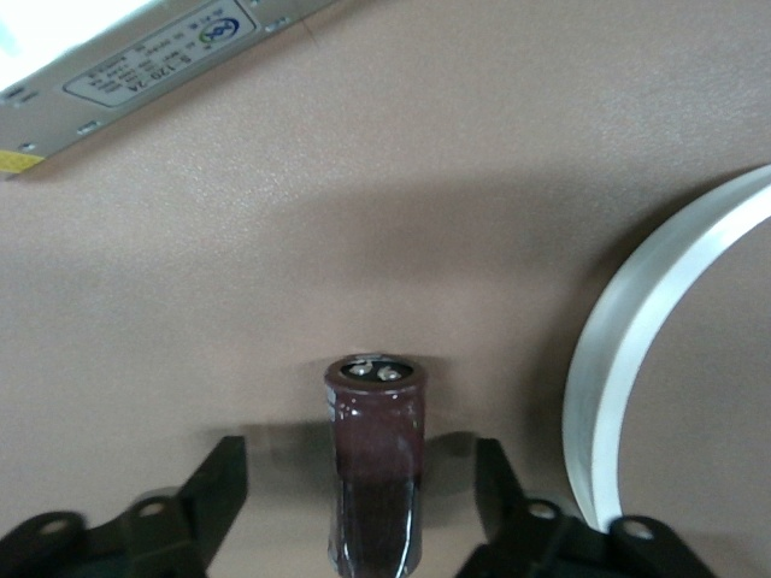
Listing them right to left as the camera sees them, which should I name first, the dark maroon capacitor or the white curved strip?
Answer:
the white curved strip
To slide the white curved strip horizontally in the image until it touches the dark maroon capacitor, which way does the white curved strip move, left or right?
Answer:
left
